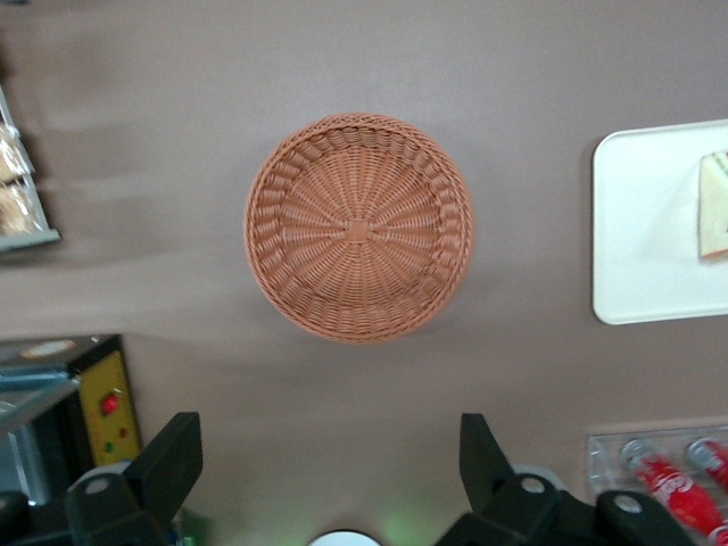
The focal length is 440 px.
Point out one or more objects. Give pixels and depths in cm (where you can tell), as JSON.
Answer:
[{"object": "sandwich", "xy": [714, 205]}, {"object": "empty basket", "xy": [358, 229], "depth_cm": 60.3}]

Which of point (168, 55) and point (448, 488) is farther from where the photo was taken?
point (448, 488)

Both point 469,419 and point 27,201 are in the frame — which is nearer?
point 469,419

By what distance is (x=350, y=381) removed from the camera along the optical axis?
0.66 m

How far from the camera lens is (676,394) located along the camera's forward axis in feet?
2.16

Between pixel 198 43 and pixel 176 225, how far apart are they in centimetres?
24.1

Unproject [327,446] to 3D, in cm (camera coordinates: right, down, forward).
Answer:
(-6.2, 26.1, 68.6)

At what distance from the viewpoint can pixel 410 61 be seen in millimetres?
569

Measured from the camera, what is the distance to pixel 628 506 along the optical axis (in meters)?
0.09

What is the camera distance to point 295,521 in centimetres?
71.5

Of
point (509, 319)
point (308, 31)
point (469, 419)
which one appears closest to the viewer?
point (469, 419)

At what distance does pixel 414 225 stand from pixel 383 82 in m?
0.19

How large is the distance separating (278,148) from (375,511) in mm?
575

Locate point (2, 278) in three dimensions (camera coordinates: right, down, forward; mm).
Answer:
(-529, -1, 638)

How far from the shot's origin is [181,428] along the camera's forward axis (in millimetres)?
134

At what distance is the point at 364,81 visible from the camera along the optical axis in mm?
575

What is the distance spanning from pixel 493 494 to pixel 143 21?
0.68 metres

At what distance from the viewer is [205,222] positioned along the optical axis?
0.62m
